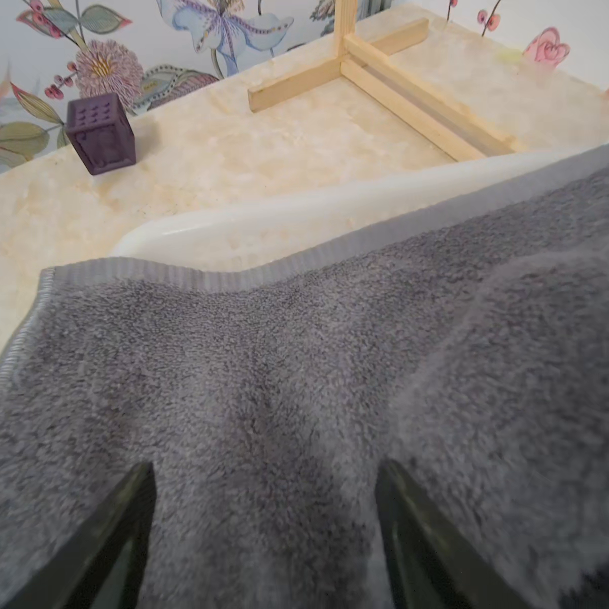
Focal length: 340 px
> tool tip to the purple cube @ (98, 128), distance please
Measure in cm. Format: JSON
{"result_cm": 38.7}
> What's the hand-relative offset to the white basket @ (236, 237) in cm? Format: JSON Use signs: + is right and down and forward.
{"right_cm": -1.8, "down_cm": -2.4, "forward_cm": 13.2}
